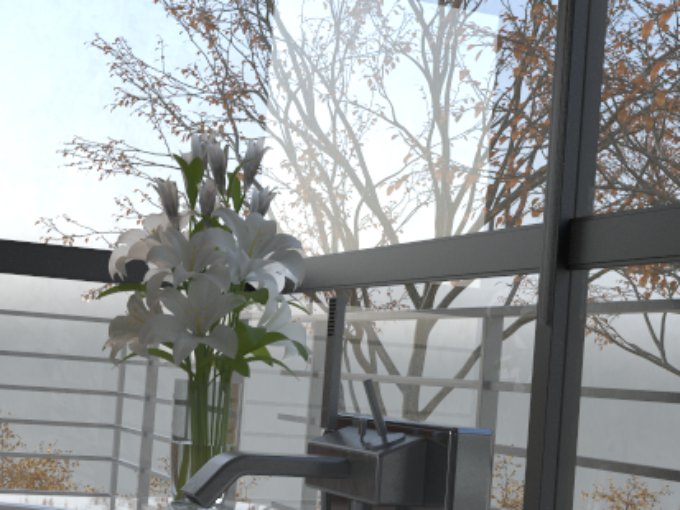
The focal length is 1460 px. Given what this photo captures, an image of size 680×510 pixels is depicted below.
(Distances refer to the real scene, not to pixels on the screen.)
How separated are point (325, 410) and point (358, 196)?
139 inches

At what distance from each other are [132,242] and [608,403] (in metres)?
1.40

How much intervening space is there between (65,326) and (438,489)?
197 inches

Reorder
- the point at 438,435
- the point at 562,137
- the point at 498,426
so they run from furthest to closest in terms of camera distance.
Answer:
1. the point at 498,426
2. the point at 562,137
3. the point at 438,435

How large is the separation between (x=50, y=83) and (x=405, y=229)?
2.33 m

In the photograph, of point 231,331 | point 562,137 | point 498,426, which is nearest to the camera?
point 562,137

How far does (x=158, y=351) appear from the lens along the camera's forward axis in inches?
122

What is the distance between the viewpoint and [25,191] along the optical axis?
21.6ft

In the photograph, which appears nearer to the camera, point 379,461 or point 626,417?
point 379,461

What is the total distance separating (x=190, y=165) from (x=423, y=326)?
62.4 ft

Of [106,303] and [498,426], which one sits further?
[106,303]

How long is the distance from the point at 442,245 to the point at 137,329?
66cm

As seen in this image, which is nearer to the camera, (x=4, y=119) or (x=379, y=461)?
(x=379, y=461)

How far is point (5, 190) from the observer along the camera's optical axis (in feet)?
21.5

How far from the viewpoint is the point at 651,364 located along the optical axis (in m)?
3.68

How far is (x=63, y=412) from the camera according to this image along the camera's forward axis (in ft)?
21.1

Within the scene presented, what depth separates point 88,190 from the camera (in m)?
6.72

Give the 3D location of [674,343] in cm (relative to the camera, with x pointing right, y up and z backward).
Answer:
(83, -22, -360)

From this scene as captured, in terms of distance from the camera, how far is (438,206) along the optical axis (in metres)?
21.2

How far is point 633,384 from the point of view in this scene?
147 inches

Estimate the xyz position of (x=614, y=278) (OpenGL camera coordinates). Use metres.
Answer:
(0.74, -0.06, -3.89)

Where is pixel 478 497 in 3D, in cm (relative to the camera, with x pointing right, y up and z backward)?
(17, -30, -176)

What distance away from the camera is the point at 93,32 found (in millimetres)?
6815
